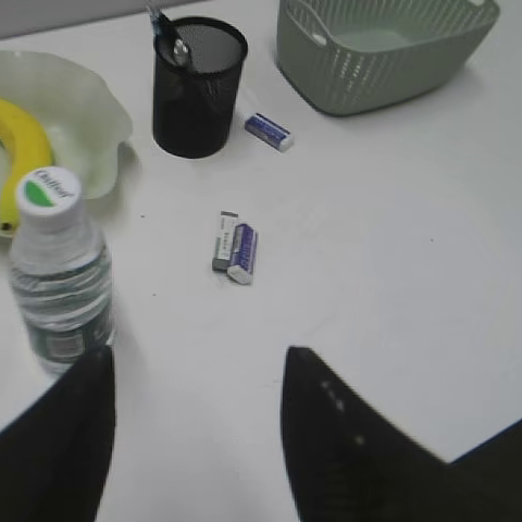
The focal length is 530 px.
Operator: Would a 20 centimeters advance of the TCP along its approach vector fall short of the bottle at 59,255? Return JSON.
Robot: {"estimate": false}
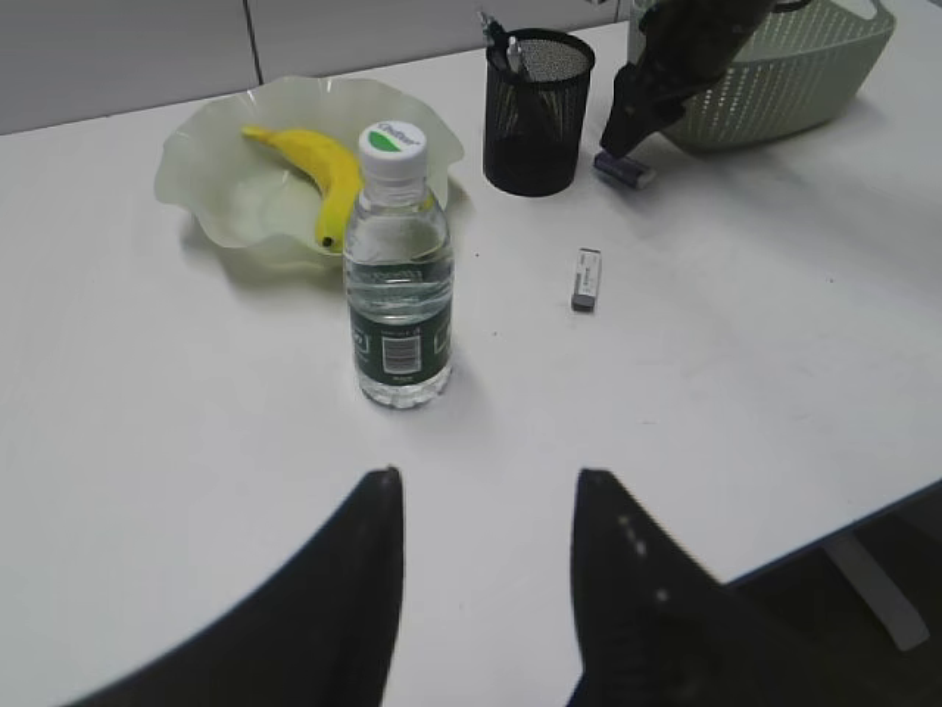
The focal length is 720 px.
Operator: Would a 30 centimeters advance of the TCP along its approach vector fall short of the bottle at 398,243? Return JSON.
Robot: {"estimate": false}
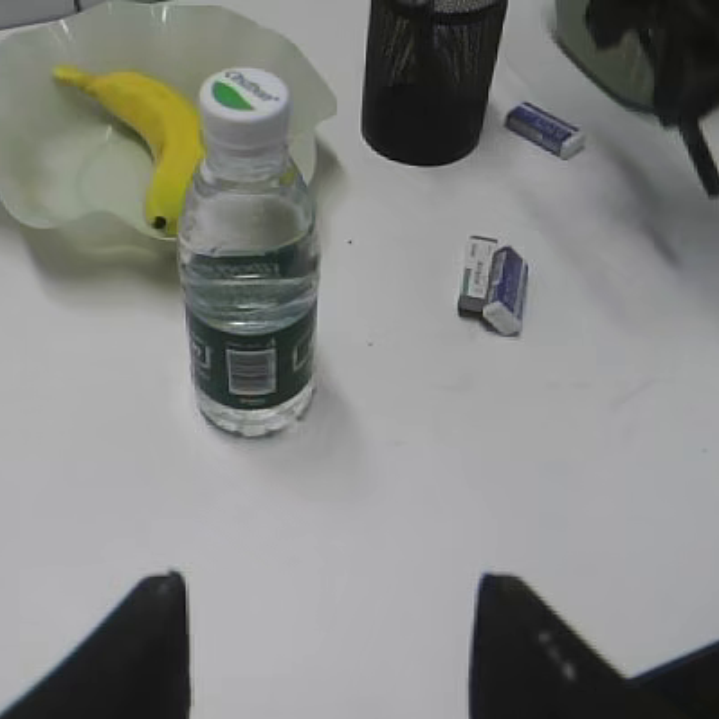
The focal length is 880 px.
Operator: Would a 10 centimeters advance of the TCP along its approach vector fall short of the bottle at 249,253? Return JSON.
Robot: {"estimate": true}
